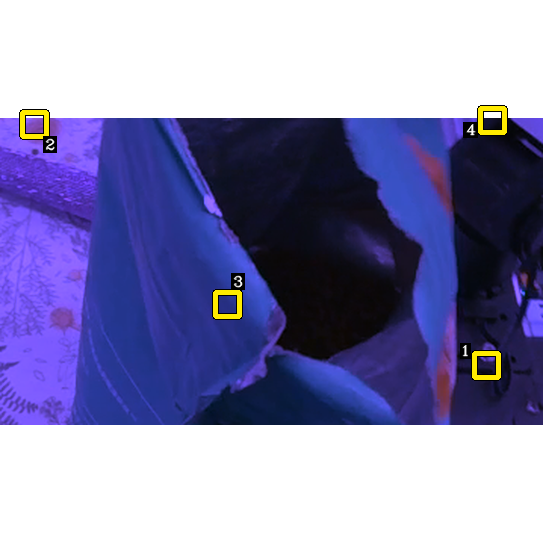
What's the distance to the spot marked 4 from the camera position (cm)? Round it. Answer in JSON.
{"answer_cm": 47}
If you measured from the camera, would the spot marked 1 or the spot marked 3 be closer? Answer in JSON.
{"answer": "spot marked 3"}
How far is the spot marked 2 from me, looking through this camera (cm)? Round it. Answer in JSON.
{"answer_cm": 67}
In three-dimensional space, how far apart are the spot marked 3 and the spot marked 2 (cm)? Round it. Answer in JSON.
{"answer_cm": 63}
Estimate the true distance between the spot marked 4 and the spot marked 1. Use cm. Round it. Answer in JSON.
{"answer_cm": 18}
